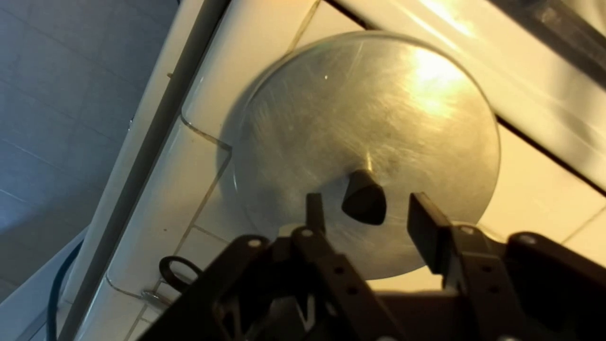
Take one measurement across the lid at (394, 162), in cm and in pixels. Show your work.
Real span ~ 14.8 cm
Opposite edges: (254, 97), (487, 205)
Apparent span = sqrt((487 - 254)**2 + (205 - 97)**2) = 257 px
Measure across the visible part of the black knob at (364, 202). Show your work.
Real span ~ 2.3 cm
Opposite edges: (360, 222), (371, 177)
Apparent span = sqrt((371 - 360)**2 + (222 - 177)**2) = 46 px
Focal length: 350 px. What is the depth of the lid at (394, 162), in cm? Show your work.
Distance from the camera = focal length * real span / apparent span = 350 * 14.8 / 257 = 20.2 cm
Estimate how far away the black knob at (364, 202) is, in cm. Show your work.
Distance from the camera = focal length * real span / apparent span = 350 * 2.3 / 46 = 17.5 cm
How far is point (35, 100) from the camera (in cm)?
124.9
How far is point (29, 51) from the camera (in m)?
1.177
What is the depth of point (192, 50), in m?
0.258
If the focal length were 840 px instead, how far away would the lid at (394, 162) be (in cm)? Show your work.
Distance from the camera = focal length * real span / apparent span = 840 * 14.8 / 257 = 48.4 cm
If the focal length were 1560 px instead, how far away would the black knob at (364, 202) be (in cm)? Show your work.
Distance from the camera = focal length * real span / apparent span = 1560 * 2.3 / 46 = 78.0 cm
